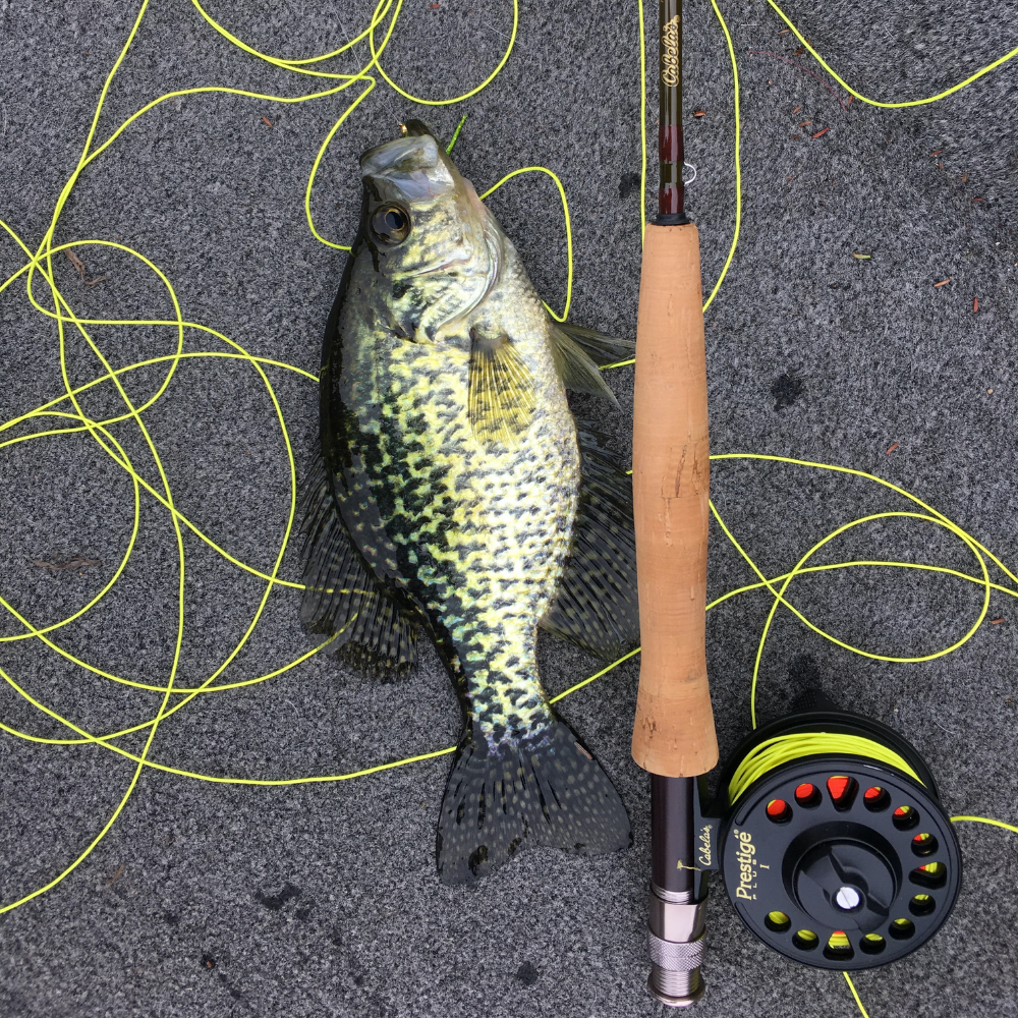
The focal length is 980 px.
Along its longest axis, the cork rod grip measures 0.16 metres.
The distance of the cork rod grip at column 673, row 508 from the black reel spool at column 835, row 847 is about 0.12 metres.
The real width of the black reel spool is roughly 0.07 metres.
